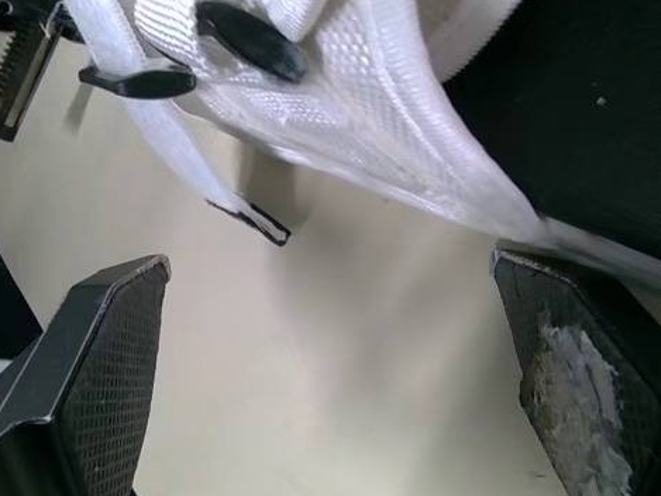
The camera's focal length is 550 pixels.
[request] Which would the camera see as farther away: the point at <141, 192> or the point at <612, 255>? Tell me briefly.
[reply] Farther: the point at <141, 192>
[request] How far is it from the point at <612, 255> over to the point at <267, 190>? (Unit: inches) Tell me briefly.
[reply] approx 3.3 in
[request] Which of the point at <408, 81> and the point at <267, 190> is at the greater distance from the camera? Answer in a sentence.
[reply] The point at <267, 190> is further.
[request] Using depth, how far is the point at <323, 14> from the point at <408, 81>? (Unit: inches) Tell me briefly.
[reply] Best guess: 0.6 in.
